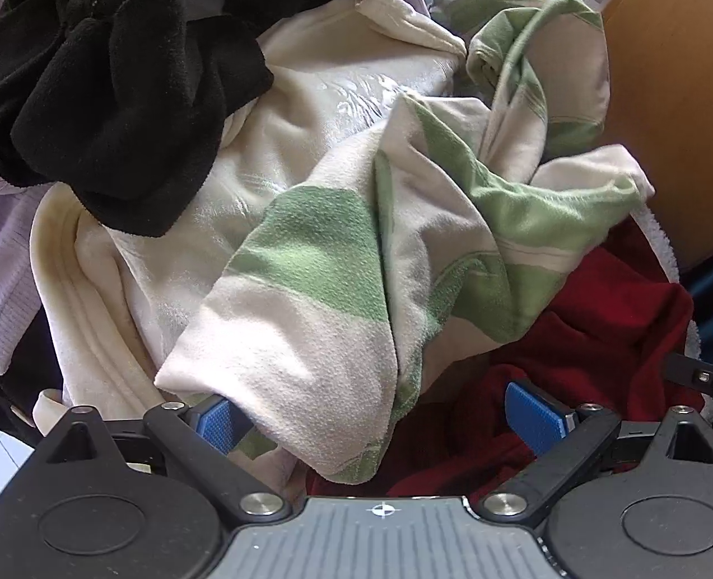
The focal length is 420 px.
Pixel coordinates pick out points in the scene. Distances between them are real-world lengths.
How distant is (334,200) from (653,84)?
1.374ft

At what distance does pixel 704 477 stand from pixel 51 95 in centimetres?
20.2

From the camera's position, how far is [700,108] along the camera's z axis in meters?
0.301

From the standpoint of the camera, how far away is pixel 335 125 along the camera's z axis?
7.55 inches

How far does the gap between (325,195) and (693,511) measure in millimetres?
127

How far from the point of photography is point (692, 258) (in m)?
0.419

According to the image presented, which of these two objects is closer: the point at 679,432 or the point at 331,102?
the point at 679,432

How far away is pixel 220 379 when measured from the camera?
11.2 centimetres

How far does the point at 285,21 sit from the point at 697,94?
1.344 feet

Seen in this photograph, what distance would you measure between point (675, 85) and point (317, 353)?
45.6 cm

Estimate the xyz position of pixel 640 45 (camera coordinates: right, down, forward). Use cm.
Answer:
(28.8, -25.3, 30.2)

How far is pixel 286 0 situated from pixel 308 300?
18.9cm

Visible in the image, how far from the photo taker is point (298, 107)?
0.191m

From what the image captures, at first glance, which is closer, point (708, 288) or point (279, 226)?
point (279, 226)

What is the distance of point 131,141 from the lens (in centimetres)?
11.6

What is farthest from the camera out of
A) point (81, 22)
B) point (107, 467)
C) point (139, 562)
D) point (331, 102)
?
point (331, 102)

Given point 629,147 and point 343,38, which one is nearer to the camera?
point 343,38

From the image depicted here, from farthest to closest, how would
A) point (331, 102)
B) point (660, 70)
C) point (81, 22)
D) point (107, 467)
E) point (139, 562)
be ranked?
point (660, 70) → point (331, 102) → point (81, 22) → point (107, 467) → point (139, 562)

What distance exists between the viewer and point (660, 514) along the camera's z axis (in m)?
0.046

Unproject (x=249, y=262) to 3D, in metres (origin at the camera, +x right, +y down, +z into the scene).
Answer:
(-0.032, -0.008, 0.123)

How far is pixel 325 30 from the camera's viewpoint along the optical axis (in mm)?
220

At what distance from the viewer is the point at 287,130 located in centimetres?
18.5

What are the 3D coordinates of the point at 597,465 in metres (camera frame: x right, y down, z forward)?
(0.051, 0.039, 0.074)
